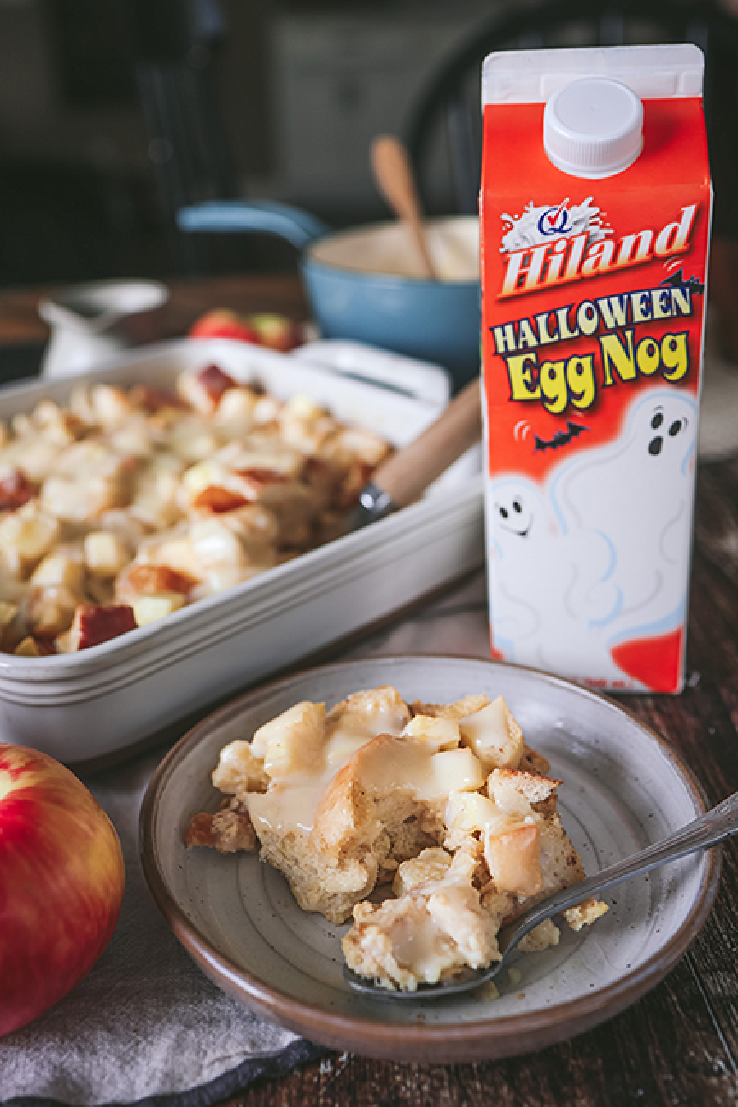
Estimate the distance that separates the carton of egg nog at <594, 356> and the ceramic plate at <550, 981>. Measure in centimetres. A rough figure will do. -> 22 centimeters
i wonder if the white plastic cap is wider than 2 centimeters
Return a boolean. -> True
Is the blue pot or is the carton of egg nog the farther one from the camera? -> The blue pot
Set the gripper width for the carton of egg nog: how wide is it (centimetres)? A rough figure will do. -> 8 centimeters
